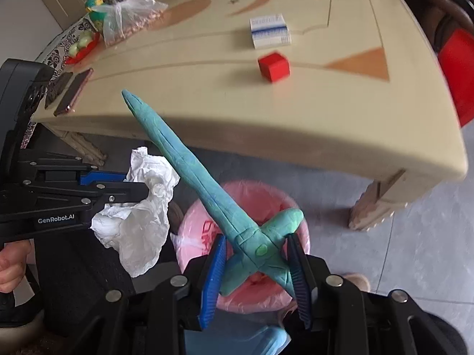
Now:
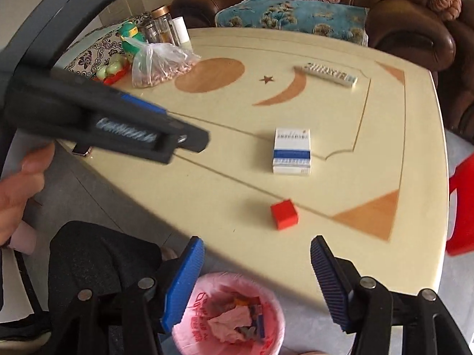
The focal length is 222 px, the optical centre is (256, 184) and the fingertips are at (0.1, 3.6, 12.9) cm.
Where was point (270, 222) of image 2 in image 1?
[262, 79]
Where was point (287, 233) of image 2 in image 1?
[281, 84]
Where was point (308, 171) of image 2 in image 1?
[288, 40]
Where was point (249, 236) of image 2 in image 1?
[241, 95]
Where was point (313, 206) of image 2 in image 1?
[302, 61]
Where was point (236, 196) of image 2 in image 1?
[222, 71]
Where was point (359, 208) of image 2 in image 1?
[348, 60]
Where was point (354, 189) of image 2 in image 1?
[337, 48]
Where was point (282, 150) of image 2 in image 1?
[259, 29]
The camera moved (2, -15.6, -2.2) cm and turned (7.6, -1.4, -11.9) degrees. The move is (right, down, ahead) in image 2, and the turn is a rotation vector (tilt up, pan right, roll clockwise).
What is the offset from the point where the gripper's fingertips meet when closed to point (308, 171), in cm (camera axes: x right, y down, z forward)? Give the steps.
Match in image 1: (288, 40)
Lens distortion: too large to triangulate
Estimated depth ≈ 34.5 cm
Right of the camera = (x - centre x) * depth / focal length = (308 - 256) * 34.5 / 222 = 8.1 cm
Down from the camera = (y - centre y) * depth / focal length = (171 - 184) * 34.5 / 222 = -2.0 cm
Offset = (right, down, depth) - fingertips = (8.1, -2.0, 34.5) - (0.1, 3.6, 12.9) = (8.0, -5.6, 21.6) cm
Between the fingers? no
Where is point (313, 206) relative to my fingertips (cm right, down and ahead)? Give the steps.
Match in image 1: (302, 61)
Lens distortion: too large to triangulate
Estimated depth ≈ 32.5 cm
Right of the camera ≈ 8.7 cm
Down from the camera ≈ 3.3 cm
Offset = (right, down, depth) - fingertips = (8.7, 3.3, 32.5) - (0.1, 3.6, 12.9) = (8.6, -0.3, 19.6) cm
Between the fingers? no
